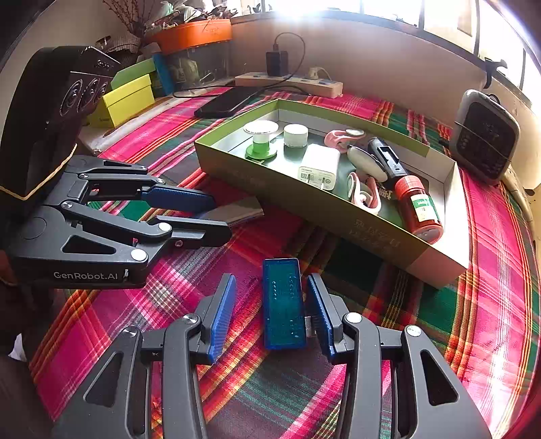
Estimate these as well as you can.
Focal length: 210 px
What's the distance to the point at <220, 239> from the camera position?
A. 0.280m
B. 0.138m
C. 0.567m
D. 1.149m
B.
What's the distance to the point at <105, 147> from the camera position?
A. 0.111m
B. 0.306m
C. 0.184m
B.
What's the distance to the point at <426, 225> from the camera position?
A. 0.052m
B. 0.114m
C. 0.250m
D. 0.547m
B.
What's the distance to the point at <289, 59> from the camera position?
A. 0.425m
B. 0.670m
A.
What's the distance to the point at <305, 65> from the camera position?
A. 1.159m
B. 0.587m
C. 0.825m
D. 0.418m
D.
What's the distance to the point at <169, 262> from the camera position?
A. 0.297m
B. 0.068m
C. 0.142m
C.
